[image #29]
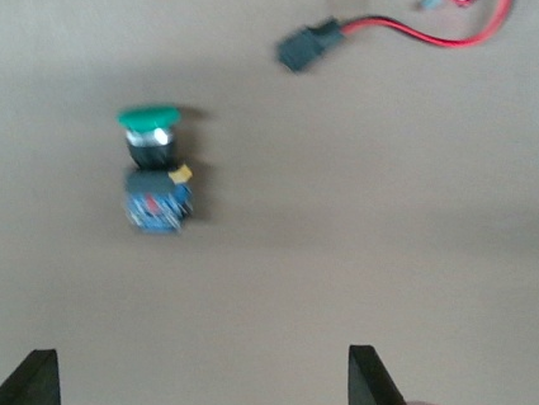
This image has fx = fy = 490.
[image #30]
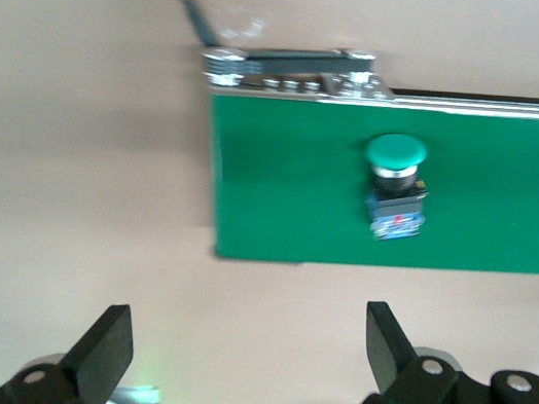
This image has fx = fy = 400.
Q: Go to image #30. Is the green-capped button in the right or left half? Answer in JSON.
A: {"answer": "right"}
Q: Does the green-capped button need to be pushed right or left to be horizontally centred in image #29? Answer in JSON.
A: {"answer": "right"}
